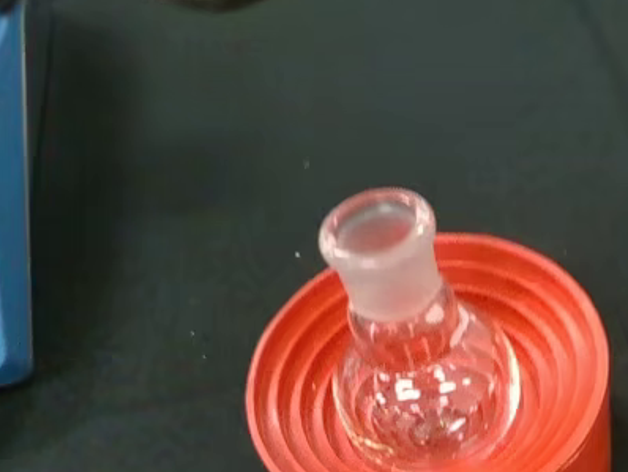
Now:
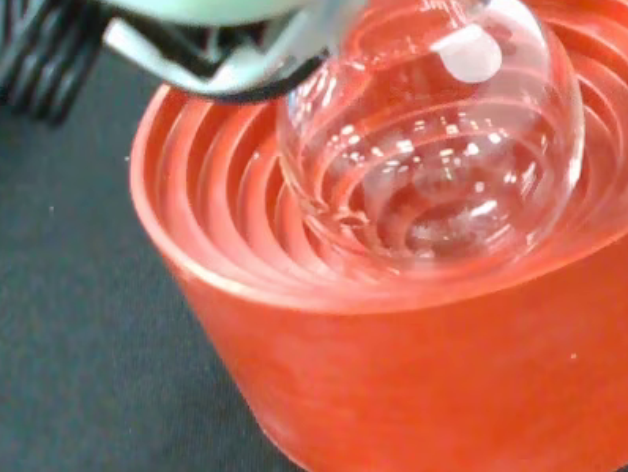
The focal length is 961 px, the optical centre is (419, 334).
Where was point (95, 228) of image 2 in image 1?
[179, 393]
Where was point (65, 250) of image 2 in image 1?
[160, 411]
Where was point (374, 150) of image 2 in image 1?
[395, 408]
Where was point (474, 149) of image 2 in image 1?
[454, 403]
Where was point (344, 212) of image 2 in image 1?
[377, 441]
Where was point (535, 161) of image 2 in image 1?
[490, 407]
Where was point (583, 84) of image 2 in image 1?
[517, 337]
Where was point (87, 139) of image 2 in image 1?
[160, 314]
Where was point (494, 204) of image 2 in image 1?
[466, 431]
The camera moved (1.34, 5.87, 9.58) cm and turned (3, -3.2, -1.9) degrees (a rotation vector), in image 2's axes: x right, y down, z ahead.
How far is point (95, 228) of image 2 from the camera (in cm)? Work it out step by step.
In image 1: (179, 393)
Lens distortion: small
With the camera's turn undone = (179, 393) rotated by (-3, 3.2, 1.9) degrees = (232, 436)
Parallax in y = 436 − 228 = 208 px
Pixels from centre = 436 − 334 = 102 px
Depth = (focal length × move down − pixels from centre × move ahead) / parallax = (961 × 5.87 − 102 × 9.58) / 208 = (5641.07 − 977.16) / 208 = 4663.91 / 208 = 22.4 cm
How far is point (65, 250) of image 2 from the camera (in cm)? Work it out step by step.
In image 1: (160, 411)
Lens distortion: small
With the camera's turn undone = (160, 411) rotated by (-3, 3.2, 1.9) degrees = (212, 453)
Parallax in y = 453 − 250 = 203 px
Pixels from centre = 453 − 334 = 119 px
Depth = (focal length × move down − pixels from centre × move ahead) / parallax = (961 × 5.87 − 119 × 9.58) / 203 = (5641.07 − 1140.02) / 203 = 4501.05 / 203 = 22.2 cm
